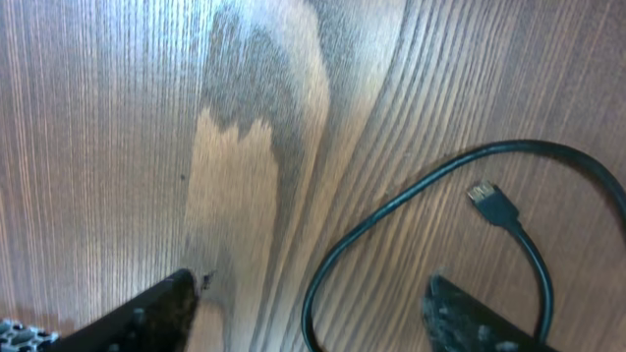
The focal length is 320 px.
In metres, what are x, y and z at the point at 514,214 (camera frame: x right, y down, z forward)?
(0.113, 0.022, 0.178)

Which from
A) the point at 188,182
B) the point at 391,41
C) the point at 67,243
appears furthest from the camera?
the point at 67,243

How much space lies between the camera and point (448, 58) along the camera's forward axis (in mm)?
166

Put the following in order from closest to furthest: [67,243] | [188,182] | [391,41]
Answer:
[391,41] → [188,182] → [67,243]

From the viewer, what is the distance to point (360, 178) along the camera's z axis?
0.608ft

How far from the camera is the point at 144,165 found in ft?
0.653

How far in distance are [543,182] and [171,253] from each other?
230 millimetres

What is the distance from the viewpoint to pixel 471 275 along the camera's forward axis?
0.191 metres

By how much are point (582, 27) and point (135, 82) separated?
242 mm

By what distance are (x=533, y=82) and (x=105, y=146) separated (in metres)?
0.249

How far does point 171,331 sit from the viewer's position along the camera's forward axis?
83 millimetres

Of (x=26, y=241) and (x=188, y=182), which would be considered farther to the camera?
(x=26, y=241)

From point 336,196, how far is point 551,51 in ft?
0.441

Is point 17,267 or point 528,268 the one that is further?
point 17,267

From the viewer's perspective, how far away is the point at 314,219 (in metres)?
0.194

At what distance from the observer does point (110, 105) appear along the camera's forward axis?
193 millimetres

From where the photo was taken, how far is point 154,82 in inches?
7.34

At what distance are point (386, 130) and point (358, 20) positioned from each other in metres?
0.060

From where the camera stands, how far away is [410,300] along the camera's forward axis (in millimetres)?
199

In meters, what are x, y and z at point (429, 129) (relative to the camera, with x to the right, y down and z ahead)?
(0.064, -0.026, 0.175)

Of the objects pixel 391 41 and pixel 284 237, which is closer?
pixel 391 41

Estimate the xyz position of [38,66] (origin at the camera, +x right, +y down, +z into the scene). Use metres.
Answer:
(-0.167, -0.067, 0.193)

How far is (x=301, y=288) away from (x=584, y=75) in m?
0.197
